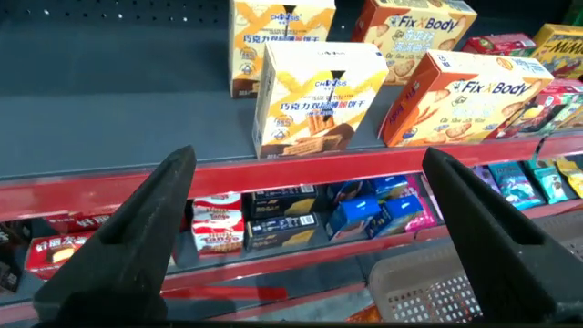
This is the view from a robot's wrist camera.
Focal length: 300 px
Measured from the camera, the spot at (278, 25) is 12.6 in away.
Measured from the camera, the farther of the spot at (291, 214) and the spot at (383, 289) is the spot at (291, 214).
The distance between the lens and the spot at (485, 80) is 12.6 in.
